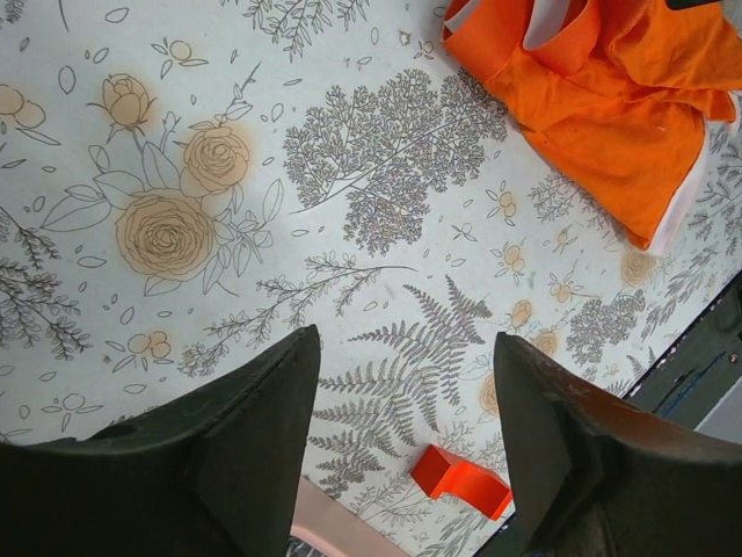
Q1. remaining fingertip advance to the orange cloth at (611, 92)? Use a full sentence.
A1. Along where the gripper points, the separation between its tips and the orange cloth at (611, 92) is 18.7 centimeters.

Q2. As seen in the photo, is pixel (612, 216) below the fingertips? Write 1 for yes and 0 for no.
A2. 0.

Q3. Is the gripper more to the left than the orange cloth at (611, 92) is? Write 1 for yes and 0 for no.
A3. 1

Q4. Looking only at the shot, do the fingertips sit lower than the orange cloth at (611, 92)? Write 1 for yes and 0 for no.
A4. 1.

